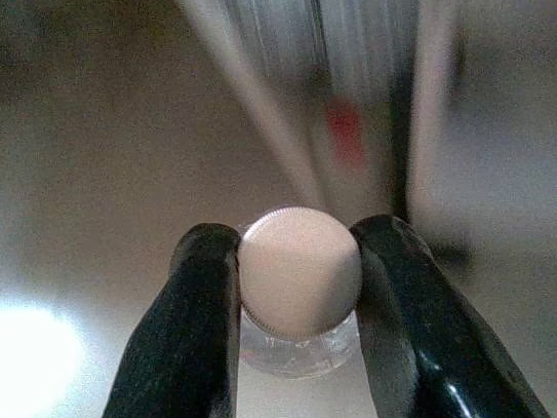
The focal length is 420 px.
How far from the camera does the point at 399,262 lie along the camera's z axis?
77 millimetres

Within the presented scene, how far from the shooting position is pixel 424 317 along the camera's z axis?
2.49 inches

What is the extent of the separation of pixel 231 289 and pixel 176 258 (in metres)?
0.016

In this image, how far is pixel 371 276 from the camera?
83 mm

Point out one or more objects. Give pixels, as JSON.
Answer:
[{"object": "clear bottle", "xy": [300, 342]}]

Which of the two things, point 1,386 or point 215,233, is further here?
point 1,386

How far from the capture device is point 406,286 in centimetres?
7.0

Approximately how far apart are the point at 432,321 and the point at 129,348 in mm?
45

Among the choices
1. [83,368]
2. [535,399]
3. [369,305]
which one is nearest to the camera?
[535,399]

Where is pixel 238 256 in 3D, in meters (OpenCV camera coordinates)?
(-0.008, 0.010, 0.088)

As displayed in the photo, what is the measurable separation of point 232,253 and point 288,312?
0.016 metres

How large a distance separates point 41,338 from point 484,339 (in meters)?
0.949

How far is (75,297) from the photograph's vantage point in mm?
831

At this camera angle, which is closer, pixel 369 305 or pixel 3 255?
pixel 369 305

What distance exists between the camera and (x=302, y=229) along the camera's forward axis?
9.0 cm

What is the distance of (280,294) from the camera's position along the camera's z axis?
0.278ft

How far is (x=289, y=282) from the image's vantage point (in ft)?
0.281

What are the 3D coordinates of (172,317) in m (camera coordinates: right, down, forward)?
(-0.016, 0.016, 0.062)
